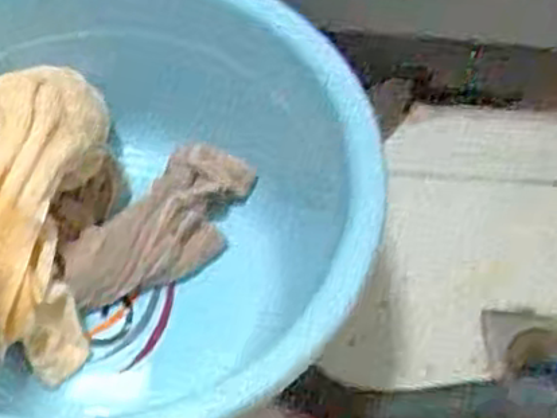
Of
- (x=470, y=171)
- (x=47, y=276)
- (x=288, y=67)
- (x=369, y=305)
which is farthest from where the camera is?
(x=470, y=171)

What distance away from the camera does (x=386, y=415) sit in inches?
28.15

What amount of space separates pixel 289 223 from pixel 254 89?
0.365ft

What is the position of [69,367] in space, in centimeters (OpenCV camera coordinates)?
(-15.4, 11.8, 67.1)

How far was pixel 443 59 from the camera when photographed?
86.8 cm

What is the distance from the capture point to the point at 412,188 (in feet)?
2.795

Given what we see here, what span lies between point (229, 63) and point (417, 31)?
21.1 cm

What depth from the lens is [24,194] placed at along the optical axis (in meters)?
0.647

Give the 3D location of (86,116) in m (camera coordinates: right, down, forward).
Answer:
(-0.139, -0.068, 0.664)

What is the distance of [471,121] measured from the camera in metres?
0.889

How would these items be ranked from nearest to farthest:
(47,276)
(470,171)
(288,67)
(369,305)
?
(47,276) → (288,67) → (369,305) → (470,171)

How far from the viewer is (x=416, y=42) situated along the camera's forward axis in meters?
0.858

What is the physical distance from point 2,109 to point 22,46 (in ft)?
0.346

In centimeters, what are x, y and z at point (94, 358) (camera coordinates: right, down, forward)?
(-13.8, 11.3, 69.0)

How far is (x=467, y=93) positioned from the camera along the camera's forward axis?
0.888 metres

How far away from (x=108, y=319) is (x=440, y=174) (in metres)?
0.341

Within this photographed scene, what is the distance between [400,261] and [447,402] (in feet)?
0.447

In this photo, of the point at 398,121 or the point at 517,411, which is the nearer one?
the point at 517,411

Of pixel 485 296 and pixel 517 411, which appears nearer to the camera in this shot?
pixel 517 411

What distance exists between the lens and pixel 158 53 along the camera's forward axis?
72.8 cm

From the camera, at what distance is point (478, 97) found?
0.890m

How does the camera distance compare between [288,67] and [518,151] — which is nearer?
[288,67]

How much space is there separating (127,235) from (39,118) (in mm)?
117
